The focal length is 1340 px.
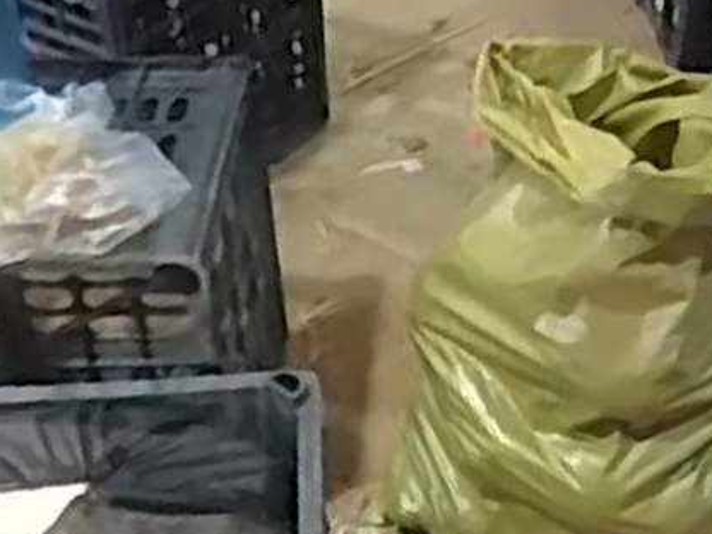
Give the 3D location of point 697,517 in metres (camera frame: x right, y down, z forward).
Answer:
(0.293, 0.216, 1.119)

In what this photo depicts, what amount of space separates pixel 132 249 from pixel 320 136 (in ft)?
2.322

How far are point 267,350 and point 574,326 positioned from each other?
1.170ft

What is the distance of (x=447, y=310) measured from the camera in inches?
43.56

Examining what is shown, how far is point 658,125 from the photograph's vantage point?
1084 millimetres

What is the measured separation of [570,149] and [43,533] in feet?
1.426

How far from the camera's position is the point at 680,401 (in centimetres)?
101.9

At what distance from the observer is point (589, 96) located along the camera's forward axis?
1160mm

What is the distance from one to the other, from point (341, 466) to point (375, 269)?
0.820ft

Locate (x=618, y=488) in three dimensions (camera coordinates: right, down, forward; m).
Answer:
(0.214, 0.181, 1.073)

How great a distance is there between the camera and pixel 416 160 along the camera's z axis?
1639mm

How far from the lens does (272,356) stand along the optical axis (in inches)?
50.01

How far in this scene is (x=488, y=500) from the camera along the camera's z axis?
1.115 m

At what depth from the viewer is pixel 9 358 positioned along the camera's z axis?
43.06 inches

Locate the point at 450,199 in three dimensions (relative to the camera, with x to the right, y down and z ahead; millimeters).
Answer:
(113, -78, 1561)

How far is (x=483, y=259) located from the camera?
1.056 m
